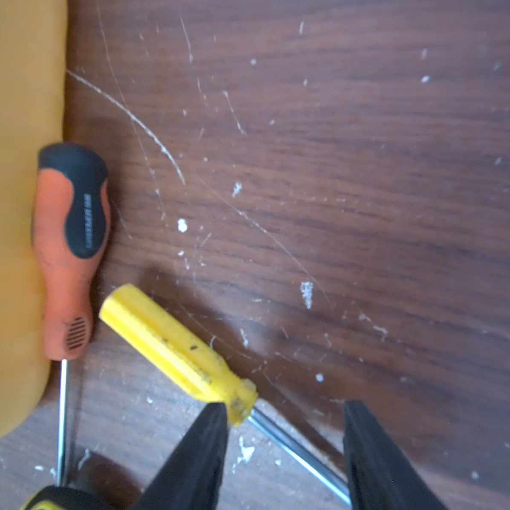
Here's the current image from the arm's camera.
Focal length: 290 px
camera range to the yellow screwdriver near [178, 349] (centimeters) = 10.6
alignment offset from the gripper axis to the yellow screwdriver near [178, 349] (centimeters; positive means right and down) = -3.6, -1.2
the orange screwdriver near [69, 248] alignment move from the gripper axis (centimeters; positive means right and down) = -7.9, -4.2
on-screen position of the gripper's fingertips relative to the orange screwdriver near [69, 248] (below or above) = below
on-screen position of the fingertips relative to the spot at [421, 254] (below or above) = below
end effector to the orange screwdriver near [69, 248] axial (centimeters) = 3.6
